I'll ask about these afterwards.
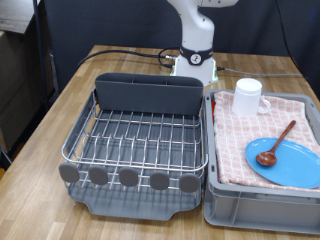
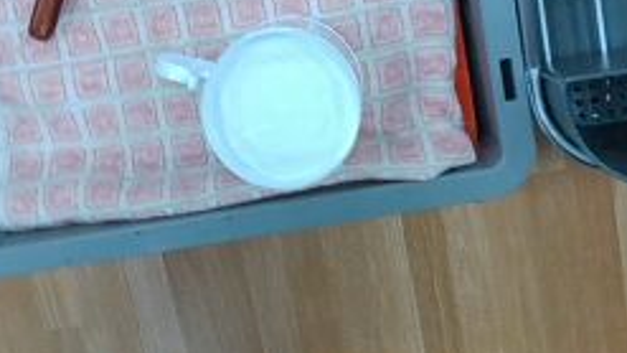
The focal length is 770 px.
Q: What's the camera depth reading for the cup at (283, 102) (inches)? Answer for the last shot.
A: Around 12.6 in.
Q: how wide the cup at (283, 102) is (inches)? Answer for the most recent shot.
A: Around 2.6 in across.
